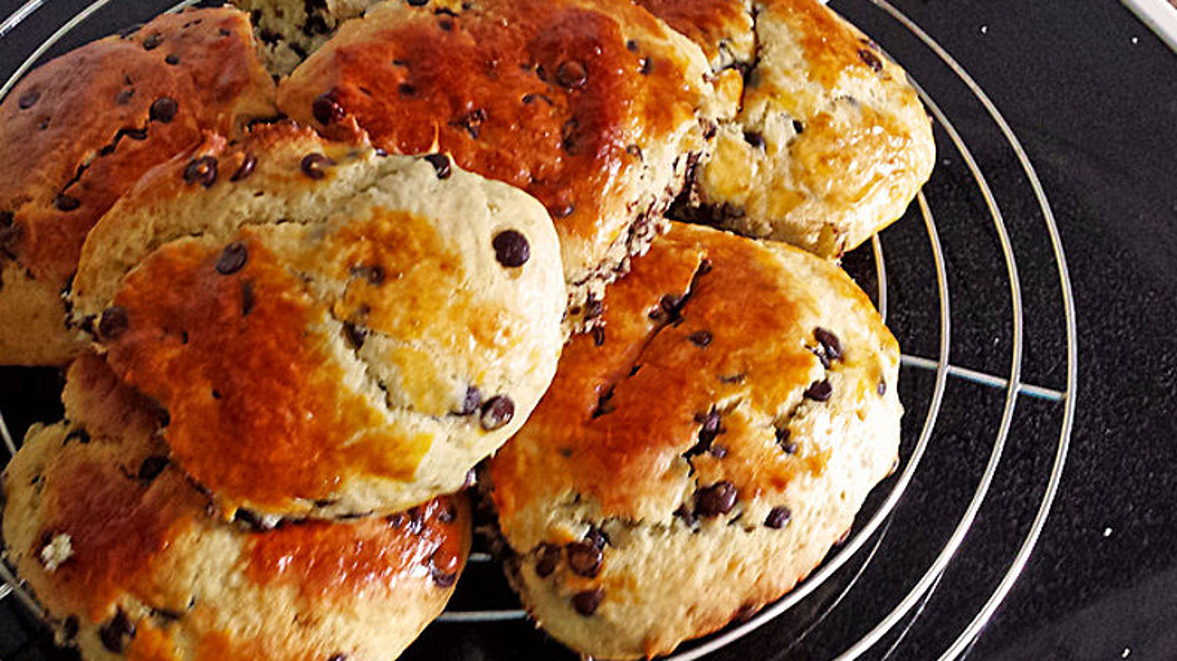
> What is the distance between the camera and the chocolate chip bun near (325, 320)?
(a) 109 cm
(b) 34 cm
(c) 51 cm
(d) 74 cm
(b) 34 cm
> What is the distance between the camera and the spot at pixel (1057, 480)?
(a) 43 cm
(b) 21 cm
(a) 43 cm
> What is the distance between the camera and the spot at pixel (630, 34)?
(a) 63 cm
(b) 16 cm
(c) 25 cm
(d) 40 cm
(d) 40 cm
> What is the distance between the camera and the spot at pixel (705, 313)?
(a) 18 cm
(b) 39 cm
(b) 39 cm
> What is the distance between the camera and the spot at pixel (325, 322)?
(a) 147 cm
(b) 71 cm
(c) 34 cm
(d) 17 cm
(c) 34 cm
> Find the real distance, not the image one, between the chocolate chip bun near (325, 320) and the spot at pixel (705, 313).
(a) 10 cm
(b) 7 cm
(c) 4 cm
(a) 10 cm
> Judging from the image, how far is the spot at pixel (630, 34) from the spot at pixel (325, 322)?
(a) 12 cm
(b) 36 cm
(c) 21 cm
(a) 12 cm
